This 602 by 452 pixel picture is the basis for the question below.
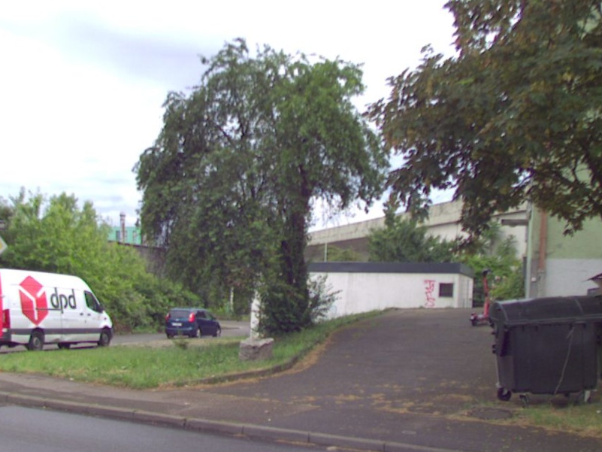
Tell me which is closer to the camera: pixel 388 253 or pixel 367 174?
pixel 367 174

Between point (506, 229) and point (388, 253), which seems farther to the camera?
point (506, 229)

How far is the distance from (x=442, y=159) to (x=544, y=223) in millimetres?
8435

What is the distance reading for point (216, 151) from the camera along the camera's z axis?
1738 centimetres

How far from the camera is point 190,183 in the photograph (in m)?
15.9

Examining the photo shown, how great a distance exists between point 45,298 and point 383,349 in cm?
1318

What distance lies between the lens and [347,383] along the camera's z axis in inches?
496

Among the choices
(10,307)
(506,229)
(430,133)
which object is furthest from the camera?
(506,229)

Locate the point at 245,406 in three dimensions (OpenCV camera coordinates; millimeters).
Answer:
(-817, 2570, 10823)

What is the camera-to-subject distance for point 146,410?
1054 centimetres

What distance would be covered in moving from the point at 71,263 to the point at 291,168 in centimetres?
2305

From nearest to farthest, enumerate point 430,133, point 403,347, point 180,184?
point 430,133
point 403,347
point 180,184

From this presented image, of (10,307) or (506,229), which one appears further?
(506,229)

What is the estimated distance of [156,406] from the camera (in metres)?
10.9

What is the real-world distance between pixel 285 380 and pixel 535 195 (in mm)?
5017

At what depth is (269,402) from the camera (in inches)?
436

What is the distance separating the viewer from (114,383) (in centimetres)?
1311

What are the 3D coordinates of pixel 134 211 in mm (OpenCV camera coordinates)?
(-3901, -339, 17400)

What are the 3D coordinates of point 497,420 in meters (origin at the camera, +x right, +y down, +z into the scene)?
(2.43, 2.35, 9.45)

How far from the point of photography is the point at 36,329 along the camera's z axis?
74.9 ft

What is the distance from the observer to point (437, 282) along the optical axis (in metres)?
32.8

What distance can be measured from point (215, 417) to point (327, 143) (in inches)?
311

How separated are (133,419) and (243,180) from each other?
7595mm
